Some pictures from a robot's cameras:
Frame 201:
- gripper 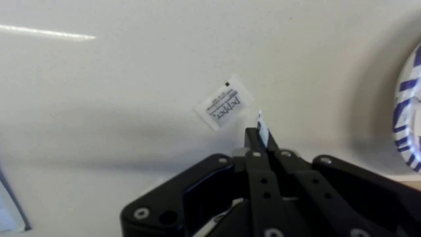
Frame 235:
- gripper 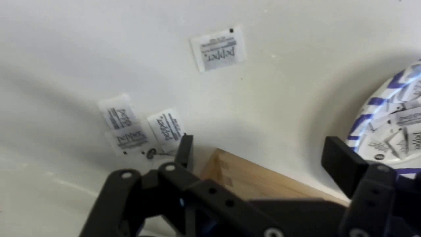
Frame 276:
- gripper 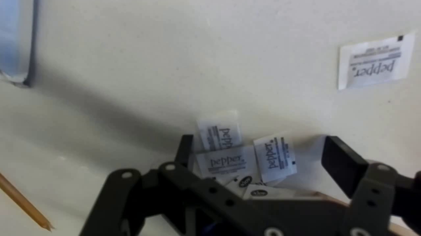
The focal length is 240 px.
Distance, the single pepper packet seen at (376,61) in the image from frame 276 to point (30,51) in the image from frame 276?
Around 19.0 cm.
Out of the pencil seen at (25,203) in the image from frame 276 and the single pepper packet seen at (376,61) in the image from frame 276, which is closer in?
That's the single pepper packet.
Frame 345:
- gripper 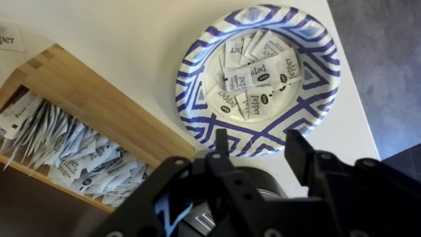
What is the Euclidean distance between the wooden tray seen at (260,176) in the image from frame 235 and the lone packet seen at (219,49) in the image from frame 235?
My estimate is 11.9 cm.
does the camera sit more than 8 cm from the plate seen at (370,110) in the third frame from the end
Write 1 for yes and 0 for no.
1
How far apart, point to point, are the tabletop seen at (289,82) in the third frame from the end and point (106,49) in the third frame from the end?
I get 14.5 cm.
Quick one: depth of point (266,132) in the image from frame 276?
Around 15.7 cm.
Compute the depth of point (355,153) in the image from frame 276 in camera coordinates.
The depth is 13.1 cm.
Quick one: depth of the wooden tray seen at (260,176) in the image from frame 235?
The depth is 22.1 cm.
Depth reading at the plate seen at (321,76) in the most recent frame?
Somewhere near 22.1 cm.
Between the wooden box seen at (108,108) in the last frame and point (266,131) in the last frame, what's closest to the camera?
The wooden box seen at (108,108) in the last frame, I think.
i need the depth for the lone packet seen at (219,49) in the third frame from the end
18.3 cm from the camera.
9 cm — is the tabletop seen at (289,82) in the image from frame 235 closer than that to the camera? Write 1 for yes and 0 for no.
0
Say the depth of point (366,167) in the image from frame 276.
Roughly 12.0 cm.
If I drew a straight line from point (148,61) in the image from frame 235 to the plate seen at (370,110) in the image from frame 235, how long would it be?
That's roughly 16.9 cm.
